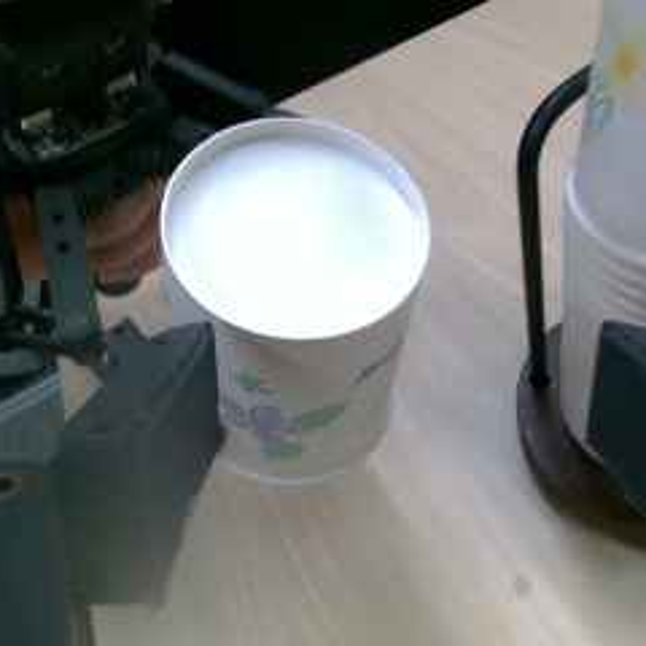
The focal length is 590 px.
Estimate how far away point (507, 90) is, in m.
0.409
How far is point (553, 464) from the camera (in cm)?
21.4
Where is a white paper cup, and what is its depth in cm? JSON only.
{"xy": [294, 208], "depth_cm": 12.1}
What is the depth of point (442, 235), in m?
0.328
